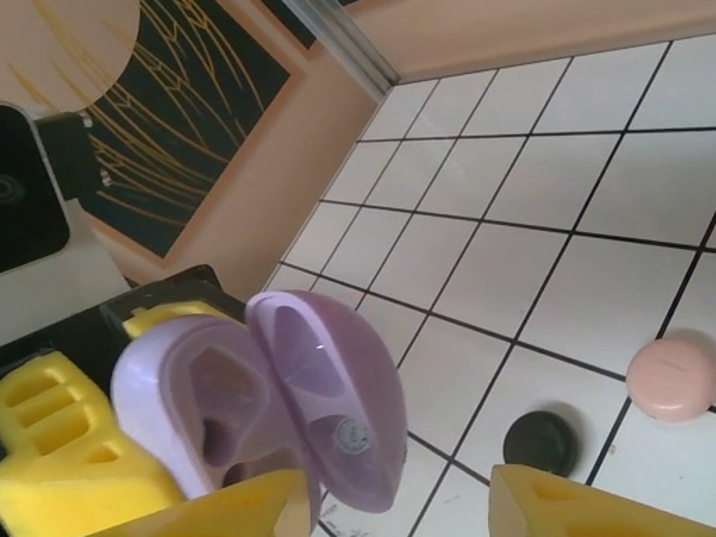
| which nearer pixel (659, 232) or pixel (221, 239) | Pixel (659, 232). |
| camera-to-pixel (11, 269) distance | 0.152 m. |
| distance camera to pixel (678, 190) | 0.383 m. |
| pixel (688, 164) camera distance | 0.390 m. |
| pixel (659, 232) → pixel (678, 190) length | 0.036 m. |
